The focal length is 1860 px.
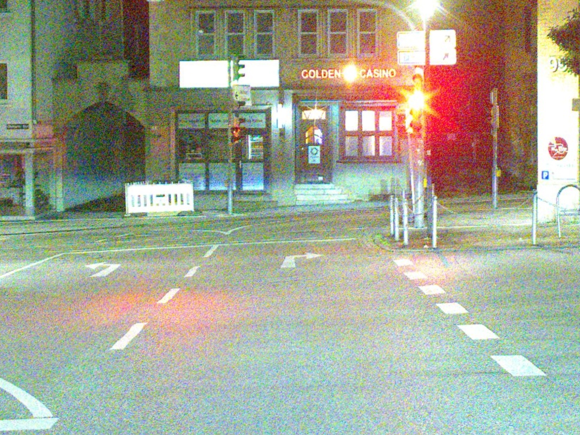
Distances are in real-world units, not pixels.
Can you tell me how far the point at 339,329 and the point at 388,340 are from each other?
1.34 m

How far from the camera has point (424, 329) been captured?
17915 millimetres

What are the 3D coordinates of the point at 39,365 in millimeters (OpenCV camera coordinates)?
(-2069, 1220, 15377)

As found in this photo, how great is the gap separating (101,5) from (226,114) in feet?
23.9

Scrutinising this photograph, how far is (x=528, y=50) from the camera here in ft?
228

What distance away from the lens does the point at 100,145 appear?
67237mm

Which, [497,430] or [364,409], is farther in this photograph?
[364,409]

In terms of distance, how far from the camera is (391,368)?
1446cm

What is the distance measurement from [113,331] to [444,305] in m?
4.31

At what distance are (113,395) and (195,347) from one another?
365 centimetres

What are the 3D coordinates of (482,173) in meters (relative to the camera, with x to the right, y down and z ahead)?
(7.29, -1.67, 70.17)

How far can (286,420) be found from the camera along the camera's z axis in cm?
1151

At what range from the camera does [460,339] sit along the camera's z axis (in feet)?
54.9

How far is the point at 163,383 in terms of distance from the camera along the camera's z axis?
1356cm

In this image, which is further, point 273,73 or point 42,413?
point 273,73

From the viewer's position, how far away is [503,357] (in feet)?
49.6

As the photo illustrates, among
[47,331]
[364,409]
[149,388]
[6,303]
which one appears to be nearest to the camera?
[364,409]

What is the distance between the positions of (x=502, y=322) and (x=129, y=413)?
711 cm

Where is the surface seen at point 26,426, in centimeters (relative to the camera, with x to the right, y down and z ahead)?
(-161, 127, 1138)

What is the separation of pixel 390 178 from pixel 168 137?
7.79 meters

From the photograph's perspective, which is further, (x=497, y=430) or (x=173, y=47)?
(x=173, y=47)

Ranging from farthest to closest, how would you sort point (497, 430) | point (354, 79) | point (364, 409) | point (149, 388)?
point (354, 79) → point (149, 388) → point (364, 409) → point (497, 430)

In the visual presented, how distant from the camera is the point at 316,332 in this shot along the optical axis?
17894mm
